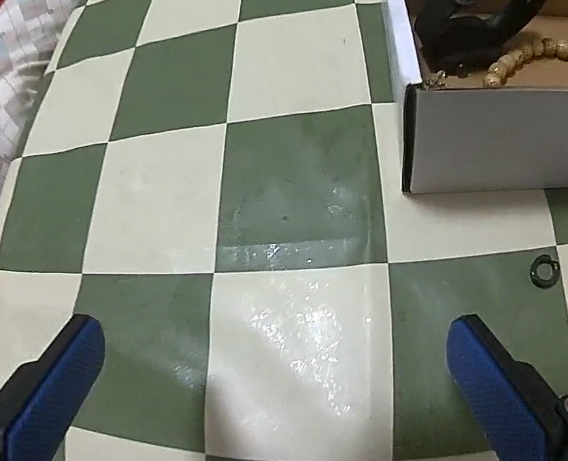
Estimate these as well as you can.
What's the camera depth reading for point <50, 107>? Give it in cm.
approx. 25.9 cm

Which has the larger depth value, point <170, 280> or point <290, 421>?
point <170, 280>

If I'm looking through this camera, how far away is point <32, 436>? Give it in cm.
approx. 6.7 cm

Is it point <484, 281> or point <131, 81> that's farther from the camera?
point <131, 81>

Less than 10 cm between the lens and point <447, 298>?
no

